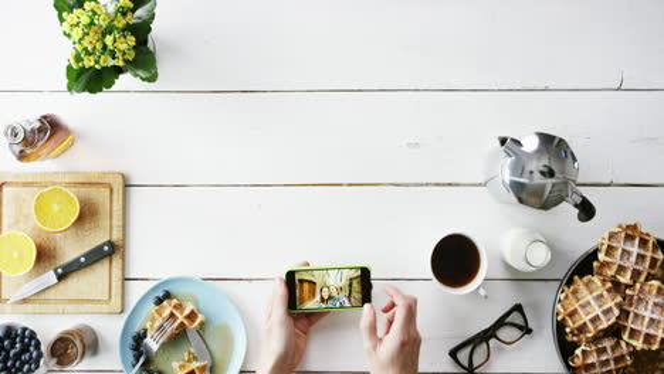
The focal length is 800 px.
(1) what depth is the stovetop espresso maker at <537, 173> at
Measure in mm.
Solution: 1172 mm
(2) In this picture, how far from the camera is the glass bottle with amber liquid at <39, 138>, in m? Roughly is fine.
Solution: 1.26 m
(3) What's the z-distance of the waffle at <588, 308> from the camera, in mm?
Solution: 1190 mm
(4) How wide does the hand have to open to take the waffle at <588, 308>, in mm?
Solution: 101 mm
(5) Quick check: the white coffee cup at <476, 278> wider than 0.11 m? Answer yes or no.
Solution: no
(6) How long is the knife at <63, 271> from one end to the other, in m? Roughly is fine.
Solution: 0.19 m
